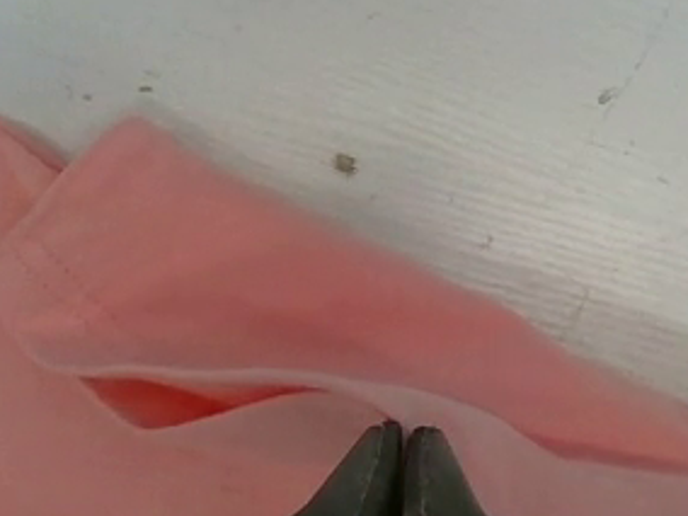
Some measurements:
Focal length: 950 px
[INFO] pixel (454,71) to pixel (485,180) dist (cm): 3.0
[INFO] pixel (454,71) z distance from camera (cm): 25.9
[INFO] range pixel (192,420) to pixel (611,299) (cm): 11.8
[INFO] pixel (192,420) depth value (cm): 24.4
